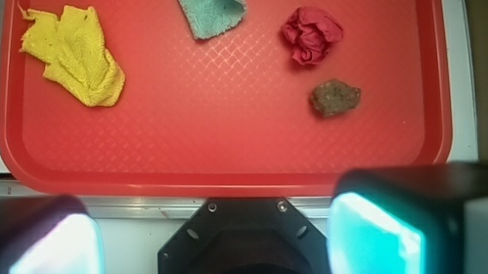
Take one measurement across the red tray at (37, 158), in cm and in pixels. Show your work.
Physical size ≈ 40.9 cm
Edge pixels: (2, 36), (443, 36)
Size in the image = 443 - 2 = 441 px
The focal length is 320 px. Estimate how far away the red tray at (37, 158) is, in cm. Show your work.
Depth = focal length * physical size / size in the image = 320 * 40.9 / 441 = 29.7 cm
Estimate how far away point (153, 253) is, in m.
0.285
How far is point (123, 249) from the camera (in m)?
0.285
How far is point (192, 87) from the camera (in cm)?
29.4
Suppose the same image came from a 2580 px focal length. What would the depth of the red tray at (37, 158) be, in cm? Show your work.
Depth = focal length * physical size / size in the image = 2580 * 40.9 / 441 = 239.3 cm
